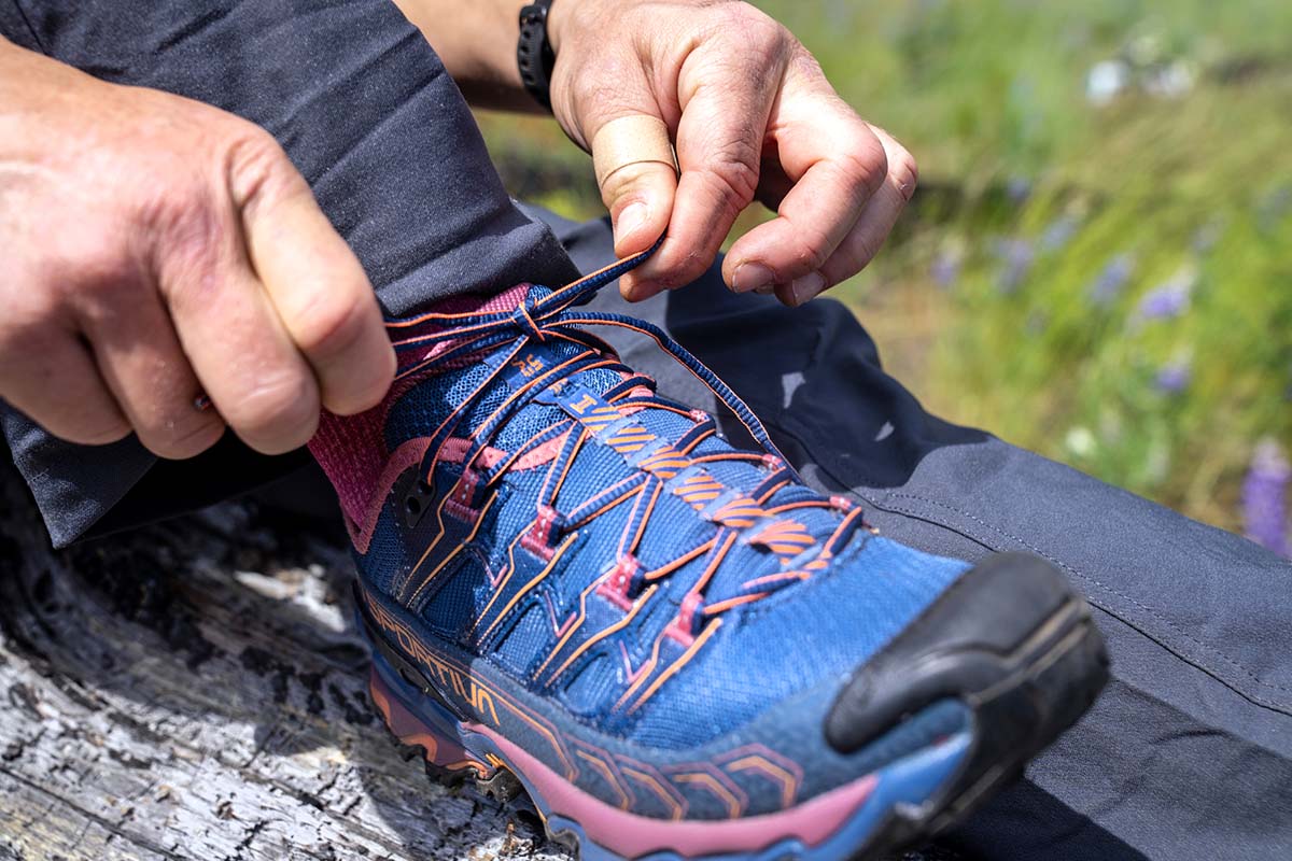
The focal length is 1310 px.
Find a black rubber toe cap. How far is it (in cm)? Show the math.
Location: (963, 647)
Endpoints: (826, 730), (1068, 584)
Span in the image = sqrt((1068 - 826)^2 + (730 - 584)^2) = 283 px
Physical span: about 7.0 cm
Depth = focal length * physical span / span in the image = 1310 * 7.0 / 283 = 32.4 cm
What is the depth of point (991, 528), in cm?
42.1
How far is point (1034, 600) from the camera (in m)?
0.326
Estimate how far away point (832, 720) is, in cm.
32.9
